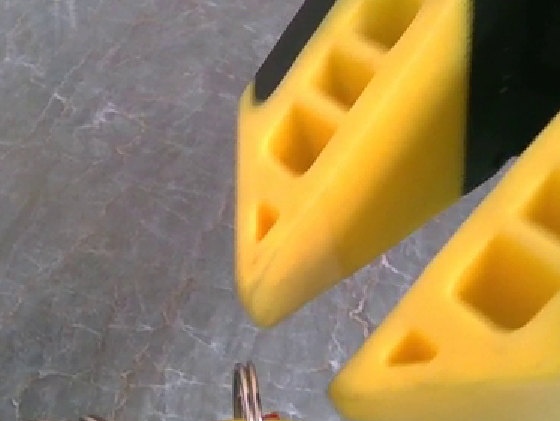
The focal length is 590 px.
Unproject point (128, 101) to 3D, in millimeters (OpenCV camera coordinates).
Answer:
(-97, -70, 374)

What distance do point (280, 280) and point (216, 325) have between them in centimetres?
18.6

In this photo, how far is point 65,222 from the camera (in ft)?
0.955

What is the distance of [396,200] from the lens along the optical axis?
4.44 inches

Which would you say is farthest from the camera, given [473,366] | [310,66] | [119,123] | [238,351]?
[119,123]

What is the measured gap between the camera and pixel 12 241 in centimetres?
27.3

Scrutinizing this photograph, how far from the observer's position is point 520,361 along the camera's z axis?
7.2 cm

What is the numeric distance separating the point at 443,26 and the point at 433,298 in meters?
0.042

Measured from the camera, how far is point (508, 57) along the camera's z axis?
0.373ft

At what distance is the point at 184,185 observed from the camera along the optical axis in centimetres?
33.7

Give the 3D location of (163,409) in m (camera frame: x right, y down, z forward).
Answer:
(-0.048, 0.083, 0.239)

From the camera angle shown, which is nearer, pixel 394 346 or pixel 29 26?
pixel 394 346

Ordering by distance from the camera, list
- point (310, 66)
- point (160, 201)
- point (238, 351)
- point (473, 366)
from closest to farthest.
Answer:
point (473, 366), point (310, 66), point (238, 351), point (160, 201)

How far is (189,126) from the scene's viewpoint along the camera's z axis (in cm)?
37.6

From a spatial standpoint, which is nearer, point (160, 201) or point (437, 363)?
point (437, 363)

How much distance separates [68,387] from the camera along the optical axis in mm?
233

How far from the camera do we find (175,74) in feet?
1.353

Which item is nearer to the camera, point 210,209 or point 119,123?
point 210,209

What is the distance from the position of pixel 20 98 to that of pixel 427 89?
0.308 metres

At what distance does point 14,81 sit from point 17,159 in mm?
71

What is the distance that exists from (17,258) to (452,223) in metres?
0.266

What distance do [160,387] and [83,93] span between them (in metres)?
0.205

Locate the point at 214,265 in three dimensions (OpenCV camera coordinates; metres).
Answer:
(-0.034, 0.029, 0.302)
